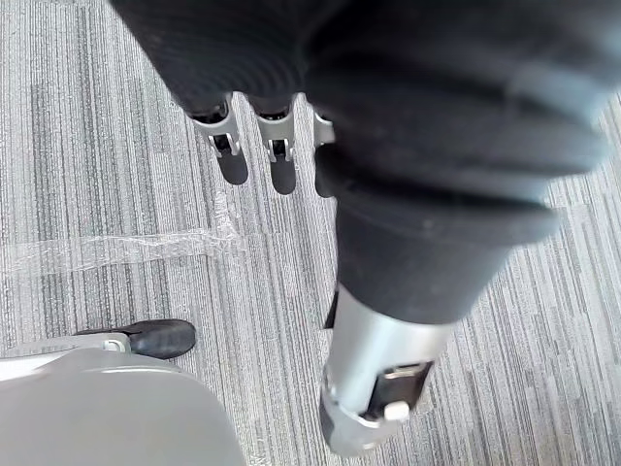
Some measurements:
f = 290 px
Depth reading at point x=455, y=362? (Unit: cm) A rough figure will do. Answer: approximately 76 cm
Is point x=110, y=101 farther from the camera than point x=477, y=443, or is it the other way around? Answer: point x=477, y=443
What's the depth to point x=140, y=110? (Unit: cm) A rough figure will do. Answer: approximately 57 cm
